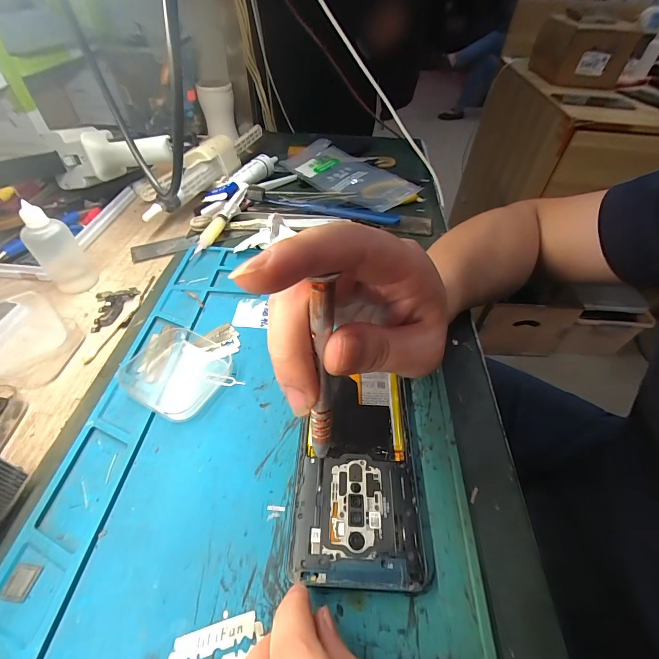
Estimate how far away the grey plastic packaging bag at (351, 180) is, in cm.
46.1
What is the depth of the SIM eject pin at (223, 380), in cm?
25.1
